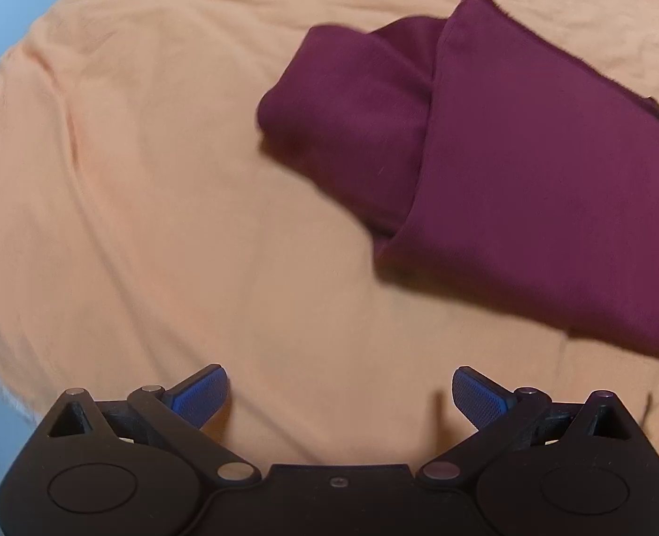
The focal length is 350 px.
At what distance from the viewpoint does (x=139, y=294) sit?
0.175 meters

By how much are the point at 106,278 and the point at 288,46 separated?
0.219 metres

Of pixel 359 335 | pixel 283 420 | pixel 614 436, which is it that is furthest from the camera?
pixel 359 335

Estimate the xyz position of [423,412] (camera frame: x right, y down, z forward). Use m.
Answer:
(0.049, 0.074, 0.169)

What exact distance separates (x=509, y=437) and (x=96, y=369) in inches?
8.37

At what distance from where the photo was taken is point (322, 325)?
182mm

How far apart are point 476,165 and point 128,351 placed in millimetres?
216

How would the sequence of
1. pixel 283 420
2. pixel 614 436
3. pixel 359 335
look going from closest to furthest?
pixel 614 436
pixel 283 420
pixel 359 335

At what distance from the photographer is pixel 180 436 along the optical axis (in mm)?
70

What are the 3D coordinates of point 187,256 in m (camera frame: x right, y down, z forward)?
(-0.081, -0.007, 0.191)

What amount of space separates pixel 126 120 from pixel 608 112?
397 mm

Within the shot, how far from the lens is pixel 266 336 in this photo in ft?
0.578

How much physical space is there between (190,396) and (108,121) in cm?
24.6

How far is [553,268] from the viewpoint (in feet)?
0.562

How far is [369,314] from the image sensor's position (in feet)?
0.612

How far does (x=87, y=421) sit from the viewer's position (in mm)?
71

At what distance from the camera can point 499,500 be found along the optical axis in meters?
0.047

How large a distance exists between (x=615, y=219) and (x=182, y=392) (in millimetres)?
261

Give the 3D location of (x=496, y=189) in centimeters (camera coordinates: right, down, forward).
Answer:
(9.2, -4.5, 17.9)

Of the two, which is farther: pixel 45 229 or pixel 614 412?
pixel 45 229

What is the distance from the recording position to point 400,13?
260 mm

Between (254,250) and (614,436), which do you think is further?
(254,250)

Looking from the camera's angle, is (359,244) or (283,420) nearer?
(283,420)
